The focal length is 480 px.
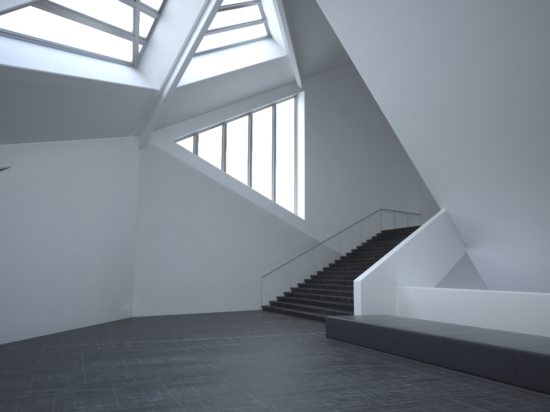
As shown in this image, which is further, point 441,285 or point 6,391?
point 441,285

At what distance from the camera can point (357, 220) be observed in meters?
22.8

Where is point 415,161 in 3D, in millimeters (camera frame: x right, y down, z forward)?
(4647, -1478, 15698)

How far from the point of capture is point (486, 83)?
10.5 meters

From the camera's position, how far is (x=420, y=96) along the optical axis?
41.6ft

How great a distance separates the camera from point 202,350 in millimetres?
9020

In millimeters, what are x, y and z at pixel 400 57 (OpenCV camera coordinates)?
(3150, -3730, 11964)

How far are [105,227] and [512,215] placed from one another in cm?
1194

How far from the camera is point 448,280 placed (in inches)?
939

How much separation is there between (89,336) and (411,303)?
834 centimetres

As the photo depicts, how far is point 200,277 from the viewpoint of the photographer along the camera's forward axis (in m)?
17.1

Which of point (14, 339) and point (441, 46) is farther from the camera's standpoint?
point (441, 46)

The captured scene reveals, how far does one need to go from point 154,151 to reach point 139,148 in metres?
0.55

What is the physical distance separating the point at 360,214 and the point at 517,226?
9175 mm

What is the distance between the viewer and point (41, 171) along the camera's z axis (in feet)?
35.9

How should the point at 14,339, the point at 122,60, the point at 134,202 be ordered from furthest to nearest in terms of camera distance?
the point at 134,202, the point at 122,60, the point at 14,339

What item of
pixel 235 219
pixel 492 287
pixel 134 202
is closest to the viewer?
pixel 134 202

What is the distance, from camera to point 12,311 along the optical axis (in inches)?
389

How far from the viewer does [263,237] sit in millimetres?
19109

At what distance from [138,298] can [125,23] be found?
840cm

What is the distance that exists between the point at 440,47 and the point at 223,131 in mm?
10179

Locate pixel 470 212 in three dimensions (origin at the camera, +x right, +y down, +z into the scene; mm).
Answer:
(6488, 205, 15830)

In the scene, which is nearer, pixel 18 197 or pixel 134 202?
pixel 18 197
